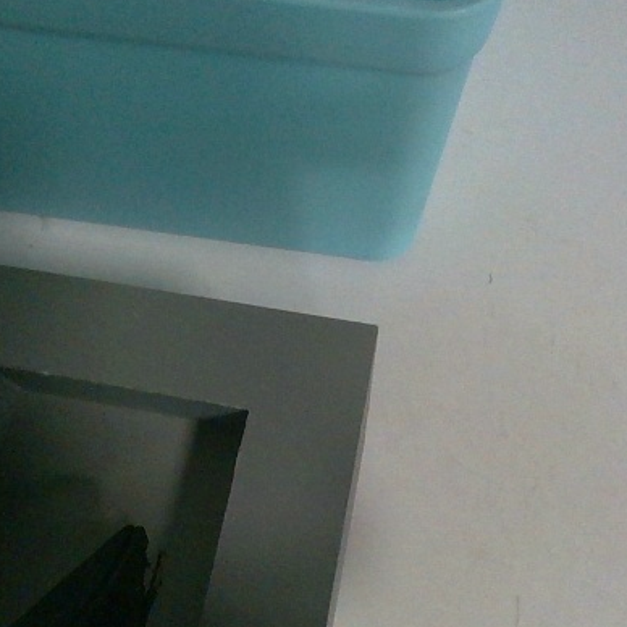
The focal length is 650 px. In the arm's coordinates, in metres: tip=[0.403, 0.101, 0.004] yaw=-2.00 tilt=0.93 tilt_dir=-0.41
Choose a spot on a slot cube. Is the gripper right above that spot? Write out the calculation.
Slot cube: at (280, 411)
Spot straight below the gripper: (361, 595)
Gap right in the picture ≈ -0.017 m
Gap up in the picture ≈ 0.022 m
Picture right, in the arm's axes = (cos(yaw), sin(yaw)) = (cos(-2.00), sin(-2.00)) = (-0.416, -0.909)
Picture up, in the arm's axes = (-sin(yaw), cos(yaw)) = (0.909, -0.416)
Move = gap right × picture right + gap up × picture up = -0.017 × (-0.416, -0.909) + 0.022 × (0.909, -0.416) = (0.027, 0.006) m
New position = tip + move = (0.403, 0.101) + (0.027, 0.006) = (0.430, 0.107) m
Length of the move = √(0.027² + 0.006²) = 0.028 m
Lined up (within 0.02 m)? 0.028 ≥ 0.02, so no
